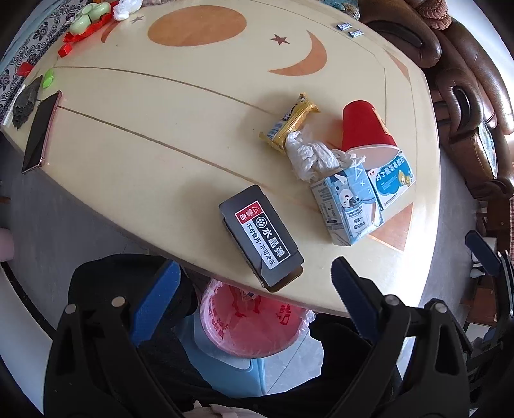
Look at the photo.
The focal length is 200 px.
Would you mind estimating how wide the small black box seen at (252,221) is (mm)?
51 mm
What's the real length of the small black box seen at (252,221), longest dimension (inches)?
4.3 in
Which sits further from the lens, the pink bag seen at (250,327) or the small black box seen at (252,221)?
the pink bag
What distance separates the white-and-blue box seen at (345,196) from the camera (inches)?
8.1 in
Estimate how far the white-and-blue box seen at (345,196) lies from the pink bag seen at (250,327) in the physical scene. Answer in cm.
49.2 cm
